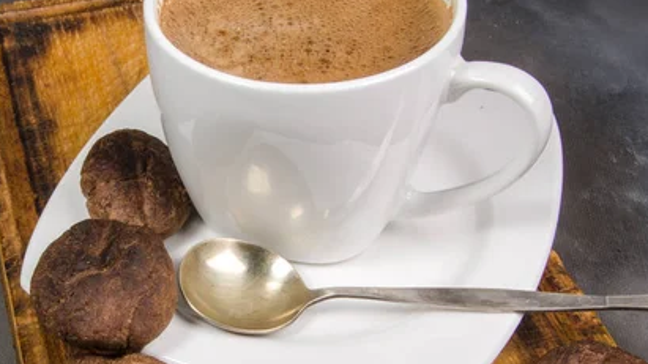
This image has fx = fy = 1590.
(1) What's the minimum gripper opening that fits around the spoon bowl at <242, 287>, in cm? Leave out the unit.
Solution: 2.4
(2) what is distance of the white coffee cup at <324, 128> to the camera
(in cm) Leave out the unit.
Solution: 39.4
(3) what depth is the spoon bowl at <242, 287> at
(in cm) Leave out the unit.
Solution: 42.1
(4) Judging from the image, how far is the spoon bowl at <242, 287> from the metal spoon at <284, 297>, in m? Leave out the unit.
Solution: 0.012
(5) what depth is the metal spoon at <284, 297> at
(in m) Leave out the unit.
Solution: 0.419
